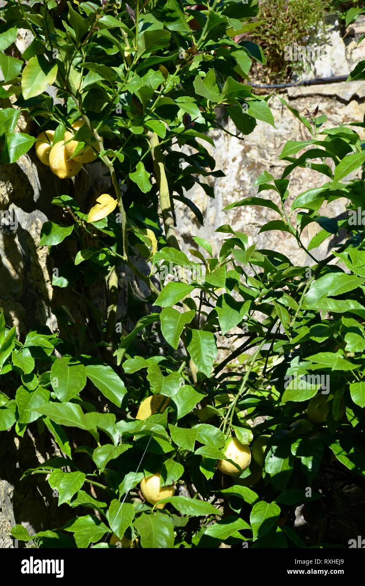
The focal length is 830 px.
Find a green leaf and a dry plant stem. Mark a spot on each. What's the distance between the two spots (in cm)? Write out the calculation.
Green leaf: at (191, 506), depth ≈ 148.3 cm
Dry plant stem: at (166, 211), depth ≈ 184.3 cm
Difference in the image plane ≈ 56.1 cm
Depth difference = 184.3 - 148.3 = 36.0 cm
Distance = √(difference in the image plane² + depth difference²) = √(56.1² + 36.0²) = 66.7 cm
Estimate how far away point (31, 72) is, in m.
1.481
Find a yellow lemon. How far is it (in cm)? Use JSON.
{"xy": [73, 144], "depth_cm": 167.1}
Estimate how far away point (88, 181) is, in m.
2.097
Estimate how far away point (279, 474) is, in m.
1.586
